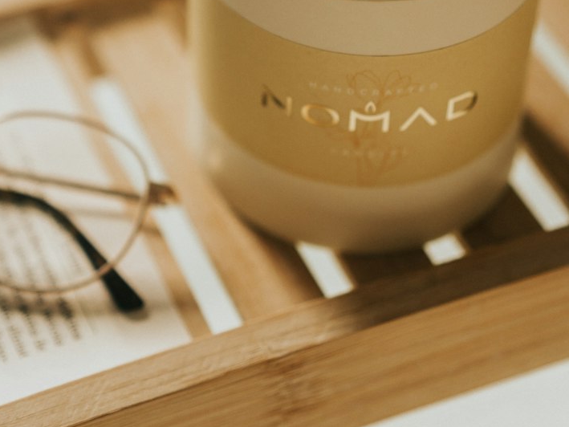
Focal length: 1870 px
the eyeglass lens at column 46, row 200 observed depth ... 0.524m.
